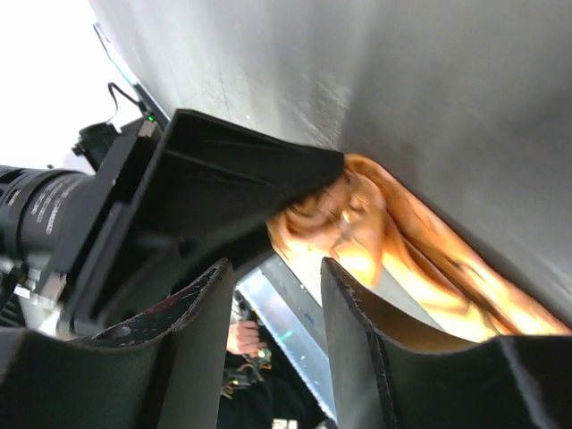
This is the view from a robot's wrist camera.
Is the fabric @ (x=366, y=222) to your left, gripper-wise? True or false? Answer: False.
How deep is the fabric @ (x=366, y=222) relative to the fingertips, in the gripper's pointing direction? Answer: About 0.02 meters.
